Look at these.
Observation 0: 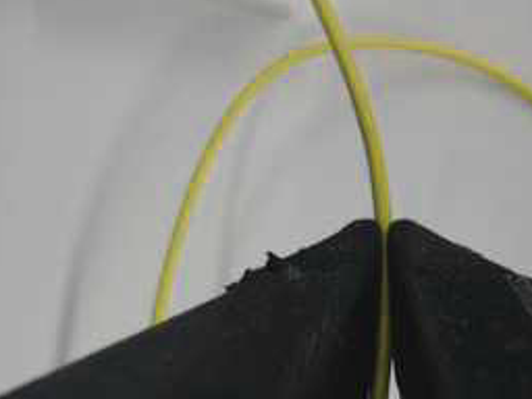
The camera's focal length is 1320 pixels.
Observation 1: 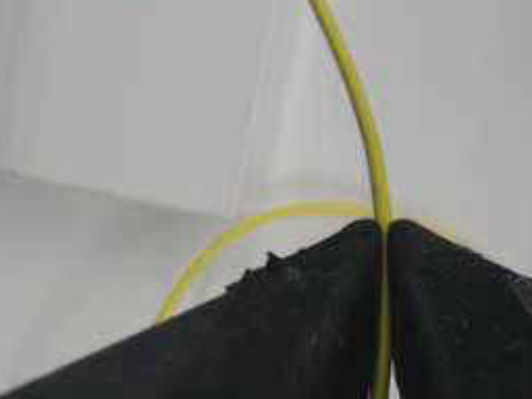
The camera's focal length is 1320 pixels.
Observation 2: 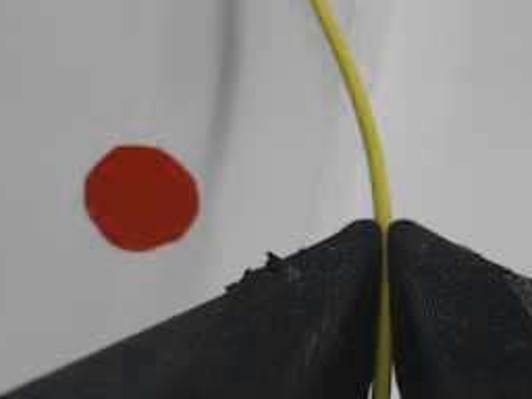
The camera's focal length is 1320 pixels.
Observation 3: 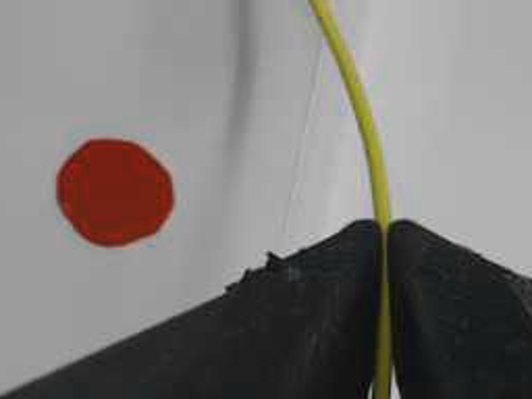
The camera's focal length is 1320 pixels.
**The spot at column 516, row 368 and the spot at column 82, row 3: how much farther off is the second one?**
About 10 cm.

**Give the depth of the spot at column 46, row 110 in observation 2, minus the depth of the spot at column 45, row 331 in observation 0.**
-7 cm.

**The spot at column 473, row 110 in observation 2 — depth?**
About 22 cm.

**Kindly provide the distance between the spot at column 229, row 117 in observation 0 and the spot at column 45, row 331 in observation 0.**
About 6 cm.

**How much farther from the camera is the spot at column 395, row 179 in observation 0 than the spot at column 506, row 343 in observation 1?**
18 cm.

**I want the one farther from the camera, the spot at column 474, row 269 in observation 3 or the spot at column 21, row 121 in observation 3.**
The spot at column 21, row 121 in observation 3.

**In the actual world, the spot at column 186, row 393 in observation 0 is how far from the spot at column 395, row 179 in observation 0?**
About 20 cm.

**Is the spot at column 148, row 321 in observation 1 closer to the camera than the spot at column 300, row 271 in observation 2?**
Nope.

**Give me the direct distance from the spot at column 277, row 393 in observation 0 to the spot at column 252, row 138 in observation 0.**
About 19 cm.

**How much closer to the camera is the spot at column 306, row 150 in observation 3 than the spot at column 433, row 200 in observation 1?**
7 cm.

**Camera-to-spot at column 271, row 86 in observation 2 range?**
About 20 cm.

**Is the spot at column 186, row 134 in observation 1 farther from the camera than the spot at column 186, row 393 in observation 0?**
Yep.

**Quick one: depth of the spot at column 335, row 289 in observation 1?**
About 12 cm.

